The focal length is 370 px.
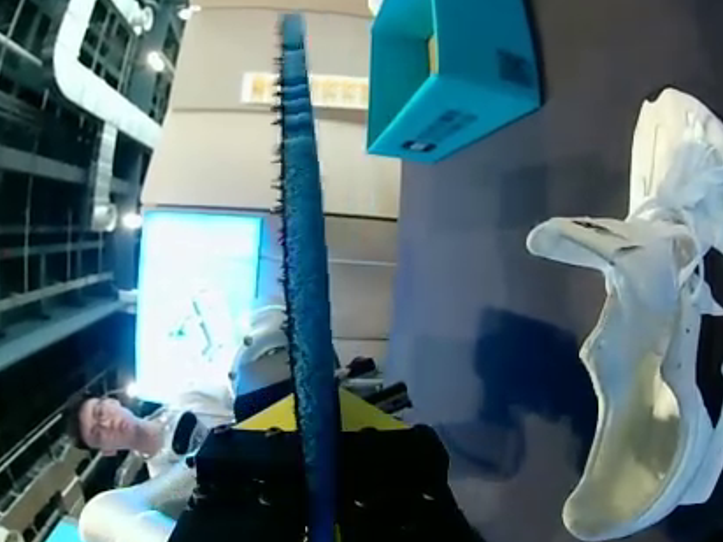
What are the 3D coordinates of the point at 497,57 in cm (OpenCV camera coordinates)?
(16.3, -24.2, 35.5)

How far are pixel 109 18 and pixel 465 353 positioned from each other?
629.0 centimetres

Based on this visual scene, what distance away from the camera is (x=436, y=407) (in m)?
0.64

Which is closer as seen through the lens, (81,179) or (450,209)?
(450,209)

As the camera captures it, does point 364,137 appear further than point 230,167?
Yes

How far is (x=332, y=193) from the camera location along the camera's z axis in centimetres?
202.2

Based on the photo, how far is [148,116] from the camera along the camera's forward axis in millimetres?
4850

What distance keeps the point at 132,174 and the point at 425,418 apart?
20.946ft

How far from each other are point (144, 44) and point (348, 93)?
4.95 metres

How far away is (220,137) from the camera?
1.96 m

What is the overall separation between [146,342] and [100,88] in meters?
4.28

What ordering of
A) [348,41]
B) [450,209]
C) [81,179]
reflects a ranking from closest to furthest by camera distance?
1. [450,209]
2. [348,41]
3. [81,179]

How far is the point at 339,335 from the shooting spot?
212.4 cm

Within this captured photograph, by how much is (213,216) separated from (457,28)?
5.427 ft

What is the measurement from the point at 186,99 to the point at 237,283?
1244mm

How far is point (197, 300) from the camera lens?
174.3 cm

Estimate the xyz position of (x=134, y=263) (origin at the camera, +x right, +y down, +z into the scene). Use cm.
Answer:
(-378.0, -8.8, 535.0)

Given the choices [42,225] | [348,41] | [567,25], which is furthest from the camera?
[42,225]

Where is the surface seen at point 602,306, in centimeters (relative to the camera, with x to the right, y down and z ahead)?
(22.6, 3.4, 29.2)

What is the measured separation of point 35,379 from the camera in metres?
3.40

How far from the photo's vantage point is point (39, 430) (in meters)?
3.36

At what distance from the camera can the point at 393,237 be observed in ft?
6.82

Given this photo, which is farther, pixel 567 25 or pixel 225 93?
pixel 225 93
